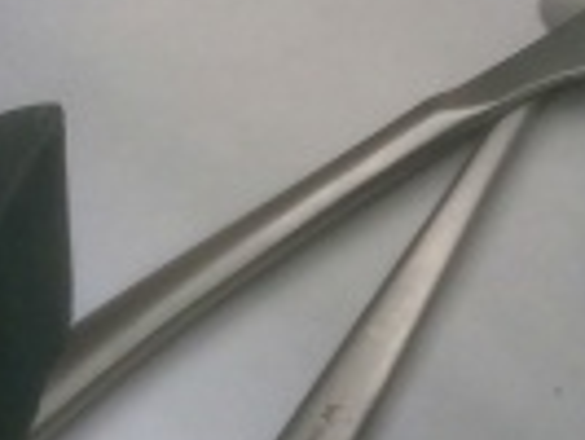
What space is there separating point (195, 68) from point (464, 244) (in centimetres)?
7.6

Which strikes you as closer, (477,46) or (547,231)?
(547,231)

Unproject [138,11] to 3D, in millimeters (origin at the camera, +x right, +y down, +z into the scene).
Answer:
(-38, -52, 231)

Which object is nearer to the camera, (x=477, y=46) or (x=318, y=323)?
(x=318, y=323)

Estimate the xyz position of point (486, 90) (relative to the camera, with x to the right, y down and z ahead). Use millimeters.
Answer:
(38, -26, 190)

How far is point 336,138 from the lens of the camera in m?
0.199

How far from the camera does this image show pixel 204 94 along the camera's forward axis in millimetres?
212

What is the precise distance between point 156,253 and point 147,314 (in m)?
0.016

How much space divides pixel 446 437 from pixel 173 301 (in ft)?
0.178

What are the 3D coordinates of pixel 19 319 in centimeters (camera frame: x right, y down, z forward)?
(-2.4, 0.8, 8.4)

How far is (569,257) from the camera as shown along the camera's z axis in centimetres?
17.5

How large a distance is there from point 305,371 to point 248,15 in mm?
92

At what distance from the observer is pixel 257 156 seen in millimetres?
200

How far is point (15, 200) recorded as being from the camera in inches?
3.22

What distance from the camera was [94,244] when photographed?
0.194 meters

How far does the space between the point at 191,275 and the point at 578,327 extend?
0.228ft

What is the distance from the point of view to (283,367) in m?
0.172

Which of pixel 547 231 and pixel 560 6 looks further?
pixel 560 6

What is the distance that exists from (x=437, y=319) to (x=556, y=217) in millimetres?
30

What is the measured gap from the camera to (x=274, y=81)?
0.691 ft

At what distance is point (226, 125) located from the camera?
0.676 feet
